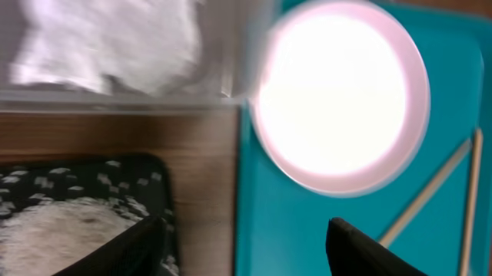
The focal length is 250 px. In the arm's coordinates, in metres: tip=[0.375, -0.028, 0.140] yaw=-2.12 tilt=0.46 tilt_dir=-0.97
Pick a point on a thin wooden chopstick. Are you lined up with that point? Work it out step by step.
Thin wooden chopstick: pixel (413, 208)
Going straight down, the gripper lands at: (215, 167)
Error right in the image ~ 0.227 m
Error up in the image ~ -0.053 m
Image right, in the arm's axes = (cos(yaw), sin(yaw)) = (cos(-2.12), sin(-2.12)) = (-0.522, -0.853)
Image up, in the arm's axes = (-sin(yaw), cos(yaw)) = (0.853, -0.522)
Move = error right * image right + error up * image up = 0.227 * (-0.522, -0.853) + (-0.053) * (0.853, -0.522) = (-0.164, -0.166) m
Target = tip + move = (0.375, -0.028) + (-0.164, -0.166) = (0.211, -0.194) m
Length of the move = sqrt((-0.164)**2 + (-0.166)**2) = 0.233 m
Lined up (within 0.02 m)? 0.233 >= 0.02, so no
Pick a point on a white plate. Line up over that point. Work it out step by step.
White plate: pixel (340, 100)
Going straight down, the gripper lands at: (215, 167)
Error right in the image ~ 0.127 m
Error up in the image ~ 0.067 m
Image right, in the arm's axes = (cos(yaw), sin(yaw)) = (cos(-2.12), sin(-2.12)) = (-0.522, -0.853)
Image up, in the arm's axes = (-sin(yaw), cos(yaw)) = (0.853, -0.522)
Move = error right * image right + error up * image up = 0.127 * (-0.522, -0.853) + 0.067 * (0.853, -0.522) = (-0.009, -0.143) m
Target = tip + move = (0.375, -0.028) + (-0.009, -0.143) = (0.366, -0.171) m
Length of the move = sqrt((-0.009)**2 + (-0.143)**2) = 0.143 m
Already lined up (within 0.02 m)? 0.143 >= 0.02, so no
